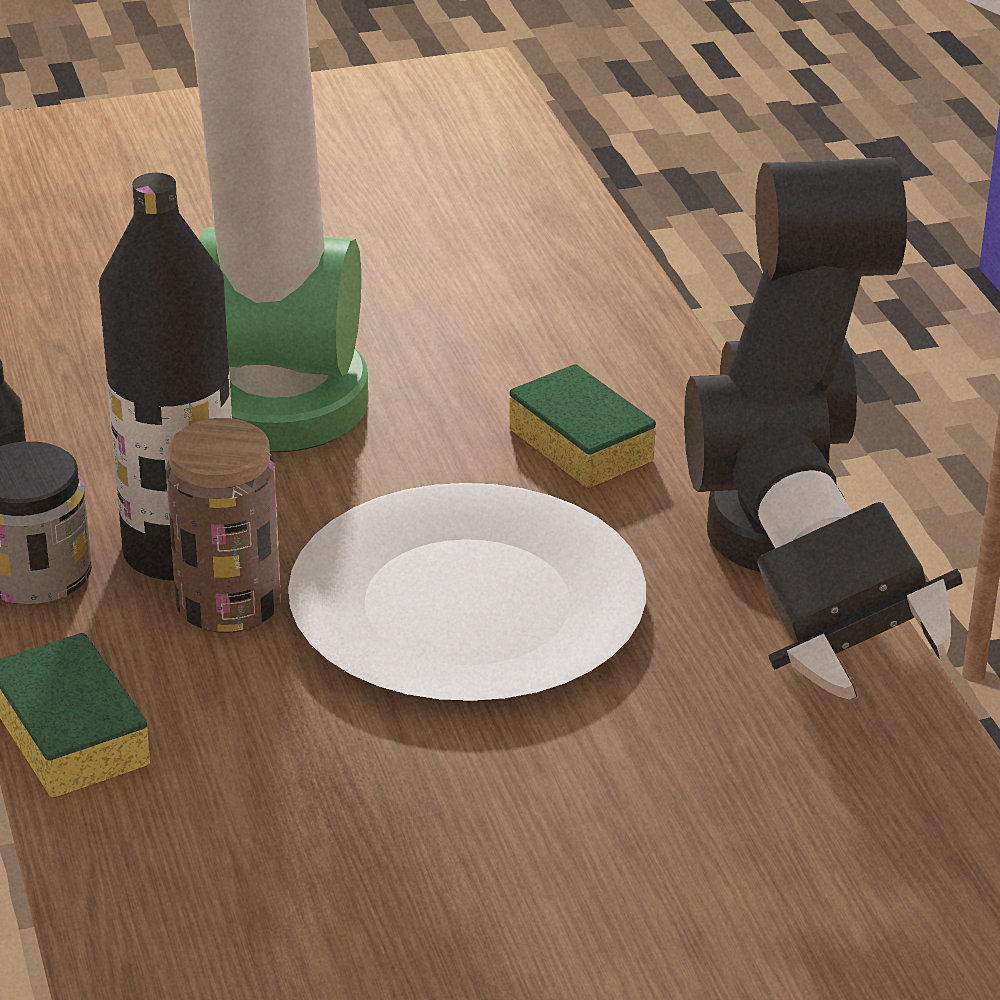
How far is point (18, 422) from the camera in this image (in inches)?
80.24

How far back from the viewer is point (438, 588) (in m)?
1.991

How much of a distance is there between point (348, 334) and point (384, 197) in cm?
37.0

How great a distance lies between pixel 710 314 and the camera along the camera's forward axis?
3.998 m

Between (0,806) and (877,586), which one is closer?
(877,586)

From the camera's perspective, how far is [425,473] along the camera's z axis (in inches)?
83.43

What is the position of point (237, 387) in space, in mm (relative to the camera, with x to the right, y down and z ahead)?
(-210, -90, 2153)

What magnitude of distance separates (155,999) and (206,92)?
2.225 ft

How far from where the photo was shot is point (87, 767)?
180.4 centimetres

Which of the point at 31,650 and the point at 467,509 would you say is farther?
the point at 467,509

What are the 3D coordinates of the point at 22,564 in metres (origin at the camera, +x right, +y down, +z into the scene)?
(-0.345, 0.047, 1.948)

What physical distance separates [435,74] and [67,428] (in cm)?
69.6

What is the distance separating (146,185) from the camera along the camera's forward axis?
6.086 feet

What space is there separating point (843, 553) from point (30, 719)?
0.554 meters

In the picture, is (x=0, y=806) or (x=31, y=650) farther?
(x=0, y=806)

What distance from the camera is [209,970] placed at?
1677 millimetres

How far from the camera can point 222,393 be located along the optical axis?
6.359 ft
